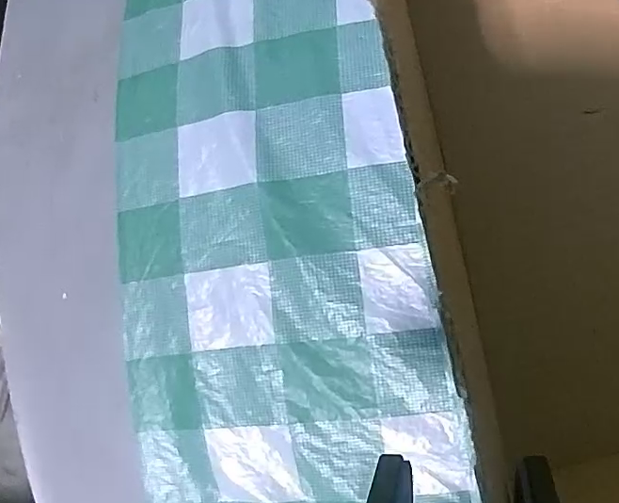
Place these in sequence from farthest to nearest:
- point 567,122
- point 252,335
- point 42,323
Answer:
point 42,323, point 252,335, point 567,122

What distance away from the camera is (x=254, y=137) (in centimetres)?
21.6

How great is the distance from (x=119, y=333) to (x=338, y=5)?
15.4 centimetres

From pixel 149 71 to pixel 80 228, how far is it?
0.071 metres

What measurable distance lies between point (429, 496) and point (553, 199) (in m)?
0.113

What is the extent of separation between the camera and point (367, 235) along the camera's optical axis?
200 mm

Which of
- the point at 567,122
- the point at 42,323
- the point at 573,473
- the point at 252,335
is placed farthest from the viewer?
the point at 42,323

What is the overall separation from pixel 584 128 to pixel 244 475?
177 mm

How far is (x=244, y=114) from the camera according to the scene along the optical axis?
0.218 metres

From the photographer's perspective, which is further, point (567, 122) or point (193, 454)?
point (193, 454)

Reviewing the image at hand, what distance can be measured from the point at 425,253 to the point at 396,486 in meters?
0.106

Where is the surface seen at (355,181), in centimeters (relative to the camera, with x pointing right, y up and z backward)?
(1.6, 2.5, -20.3)

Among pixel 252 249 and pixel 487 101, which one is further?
pixel 252 249

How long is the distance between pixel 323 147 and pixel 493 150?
61 mm

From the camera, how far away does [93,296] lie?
232mm

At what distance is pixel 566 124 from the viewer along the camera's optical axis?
18.3cm

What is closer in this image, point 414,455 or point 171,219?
point 414,455

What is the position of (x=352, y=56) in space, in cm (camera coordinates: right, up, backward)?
(1.3, 7.3, -20.8)

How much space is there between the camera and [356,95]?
0.206 meters

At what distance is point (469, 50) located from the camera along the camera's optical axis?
0.195m

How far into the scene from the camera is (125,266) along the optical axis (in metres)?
0.228

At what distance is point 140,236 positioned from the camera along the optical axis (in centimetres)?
22.7

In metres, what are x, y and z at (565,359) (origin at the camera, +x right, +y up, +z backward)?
(0.084, -0.035, -0.175)
